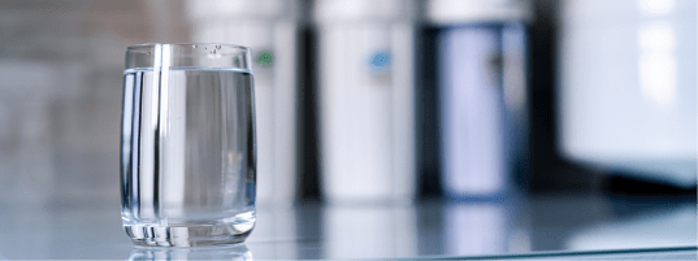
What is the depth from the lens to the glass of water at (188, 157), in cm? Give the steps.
Edge pixels: (186, 43), (186, 247)
Physical span across the line of sight ≈ 11.2 cm
Span in the image = 247 - 43 = 204 px
Focal length ≈ 620 px
Depth = focal length × physical span / span in the image = 620 × 11.2 / 204 = 34.0 cm
